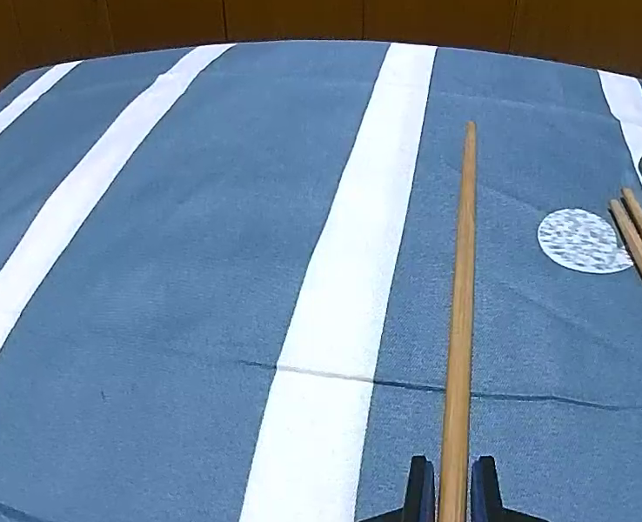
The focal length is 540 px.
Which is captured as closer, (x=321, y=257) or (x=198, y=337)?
(x=198, y=337)

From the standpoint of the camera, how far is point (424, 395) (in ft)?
0.468

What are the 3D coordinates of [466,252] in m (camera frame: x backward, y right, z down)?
(-0.179, 0.049, -0.003)

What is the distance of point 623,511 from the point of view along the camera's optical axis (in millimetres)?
110

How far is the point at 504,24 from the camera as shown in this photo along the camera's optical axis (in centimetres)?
123.7

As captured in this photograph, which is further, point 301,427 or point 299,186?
point 299,186

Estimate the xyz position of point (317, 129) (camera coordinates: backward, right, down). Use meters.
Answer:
(-0.251, -0.004, -0.062)

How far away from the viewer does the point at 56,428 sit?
14.4 cm

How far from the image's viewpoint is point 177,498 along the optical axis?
126 millimetres

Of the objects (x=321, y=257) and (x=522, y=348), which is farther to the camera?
(x=321, y=257)

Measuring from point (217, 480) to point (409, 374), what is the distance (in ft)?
0.201

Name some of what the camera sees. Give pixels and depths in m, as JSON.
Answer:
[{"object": "single chopstick", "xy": [461, 297], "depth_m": 0.163}, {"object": "desk", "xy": [104, 297], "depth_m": 0.181}]

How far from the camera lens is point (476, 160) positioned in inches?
8.94

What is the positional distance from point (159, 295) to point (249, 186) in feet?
0.208

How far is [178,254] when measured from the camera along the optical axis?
0.194 m

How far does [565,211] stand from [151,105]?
0.224 m

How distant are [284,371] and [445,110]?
0.169m

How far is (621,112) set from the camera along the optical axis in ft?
0.871
